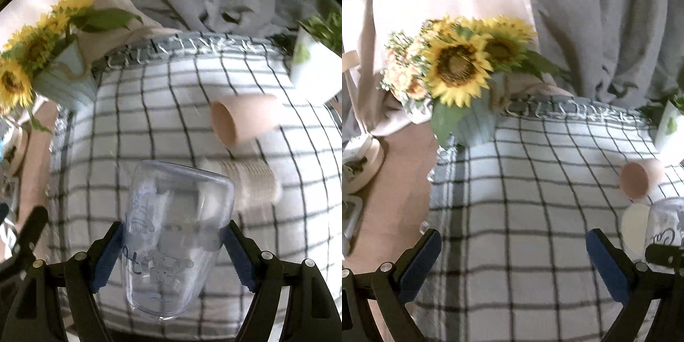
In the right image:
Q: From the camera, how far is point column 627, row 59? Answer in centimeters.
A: It's roughly 32.4 centimeters from the lens.
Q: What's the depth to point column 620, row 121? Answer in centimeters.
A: It's about 45.8 centimeters away.
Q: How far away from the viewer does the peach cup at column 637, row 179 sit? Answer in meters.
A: 0.265 meters, roughly.
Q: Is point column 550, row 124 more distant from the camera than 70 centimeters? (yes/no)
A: No
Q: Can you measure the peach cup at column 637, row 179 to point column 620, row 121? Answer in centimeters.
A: ~27.9 centimeters
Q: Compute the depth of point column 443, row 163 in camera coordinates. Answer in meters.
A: 0.346 meters or so.
